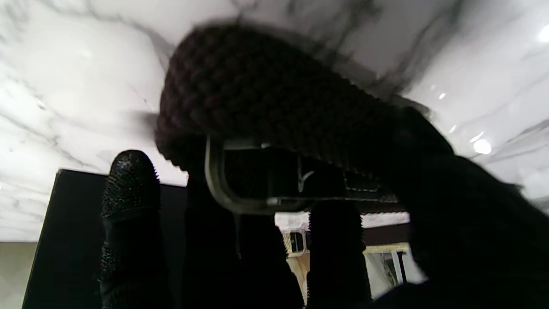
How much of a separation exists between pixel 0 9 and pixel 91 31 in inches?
0.81

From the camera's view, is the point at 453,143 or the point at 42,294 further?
the point at 453,143

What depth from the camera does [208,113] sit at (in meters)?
0.07

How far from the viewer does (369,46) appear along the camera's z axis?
0.272ft

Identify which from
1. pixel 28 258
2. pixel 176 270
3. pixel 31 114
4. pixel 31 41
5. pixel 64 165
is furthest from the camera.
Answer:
pixel 28 258

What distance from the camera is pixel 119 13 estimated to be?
0.217 feet

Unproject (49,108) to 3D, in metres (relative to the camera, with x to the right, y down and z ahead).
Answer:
(-0.091, -0.019, 0.098)

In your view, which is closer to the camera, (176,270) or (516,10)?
(516,10)

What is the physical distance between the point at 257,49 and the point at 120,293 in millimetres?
90

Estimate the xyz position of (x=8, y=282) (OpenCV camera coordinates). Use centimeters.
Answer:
(-47.9, 22.9, 42.4)

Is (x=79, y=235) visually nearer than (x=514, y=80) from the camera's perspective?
No

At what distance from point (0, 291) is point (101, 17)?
0.62 m

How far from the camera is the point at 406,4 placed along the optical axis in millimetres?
71

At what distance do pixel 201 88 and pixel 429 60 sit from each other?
80mm

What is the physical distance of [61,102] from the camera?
0.10 metres

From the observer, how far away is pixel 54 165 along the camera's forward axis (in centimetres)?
14.4

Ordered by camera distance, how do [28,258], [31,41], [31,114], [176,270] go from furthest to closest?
[28,258], [176,270], [31,114], [31,41]

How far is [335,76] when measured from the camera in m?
0.08

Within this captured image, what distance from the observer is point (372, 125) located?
0.09 meters

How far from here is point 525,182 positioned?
9.80 inches

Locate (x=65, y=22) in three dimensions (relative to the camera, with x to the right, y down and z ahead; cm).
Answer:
(-5.7, -3.6, 6.7)

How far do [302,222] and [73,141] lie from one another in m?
0.31

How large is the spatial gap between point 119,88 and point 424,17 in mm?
104
